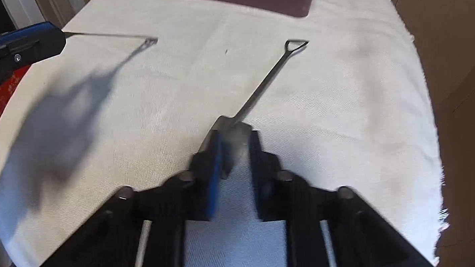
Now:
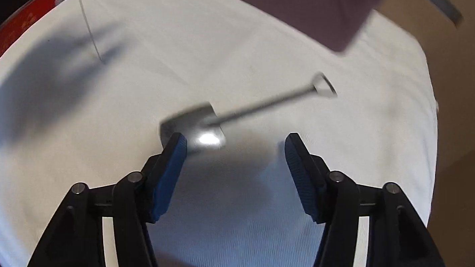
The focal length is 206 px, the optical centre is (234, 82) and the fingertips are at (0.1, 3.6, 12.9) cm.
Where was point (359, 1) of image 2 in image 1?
out of view
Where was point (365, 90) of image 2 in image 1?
[335, 41]
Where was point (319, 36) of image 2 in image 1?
[280, 8]
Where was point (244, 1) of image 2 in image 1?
out of view
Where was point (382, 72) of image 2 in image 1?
[347, 22]
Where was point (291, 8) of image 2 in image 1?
out of view
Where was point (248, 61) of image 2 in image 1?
[222, 46]
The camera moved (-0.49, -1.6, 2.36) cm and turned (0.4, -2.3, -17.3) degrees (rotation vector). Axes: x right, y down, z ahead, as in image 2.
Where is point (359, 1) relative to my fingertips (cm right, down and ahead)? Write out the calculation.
Same point in image 1: out of view, so can't triangulate
Estimated depth ≈ 15.1 cm
Right of the camera ≈ 11.3 cm
Down from the camera ≈ -7.4 cm
Offset = (right, down, depth) - fingertips = (11.3, -7.4, 15.1) - (0.1, 3.6, 12.9) = (11.2, -11.0, 2.2) cm
Is that point where the fingertips would close? no
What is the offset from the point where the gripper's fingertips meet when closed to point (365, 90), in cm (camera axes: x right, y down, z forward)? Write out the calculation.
Same point in image 1: (335, 41)
Lens distortion: too large to triangulate
Estimated depth ≈ 17.6 cm
Right of the camera ≈ 13.1 cm
Down from the camera ≈ 0.8 cm
Offset = (right, down, depth) - fingertips = (13.1, 0.8, 17.6) - (0.1, 3.6, 12.9) = (13.0, -2.8, 4.7) cm
Is that point where the fingertips would close? no
